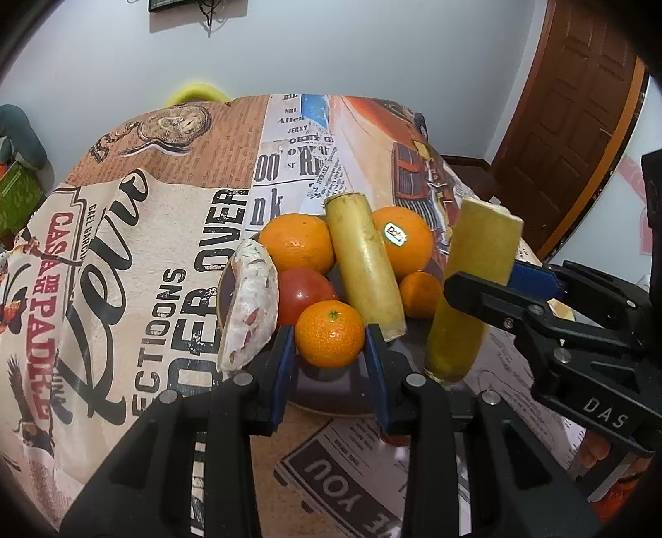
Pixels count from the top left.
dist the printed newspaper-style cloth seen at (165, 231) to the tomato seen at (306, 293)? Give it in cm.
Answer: 17.9 centimetres
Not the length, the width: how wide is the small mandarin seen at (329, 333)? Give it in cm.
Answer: 3.1 centimetres
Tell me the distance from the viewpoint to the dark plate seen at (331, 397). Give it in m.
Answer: 0.138 metres
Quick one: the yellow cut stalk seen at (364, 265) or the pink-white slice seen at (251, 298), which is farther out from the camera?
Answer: the yellow cut stalk
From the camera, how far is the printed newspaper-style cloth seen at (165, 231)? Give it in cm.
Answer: 22.1 centimetres
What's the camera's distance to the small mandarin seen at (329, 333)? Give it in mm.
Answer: 107 millimetres
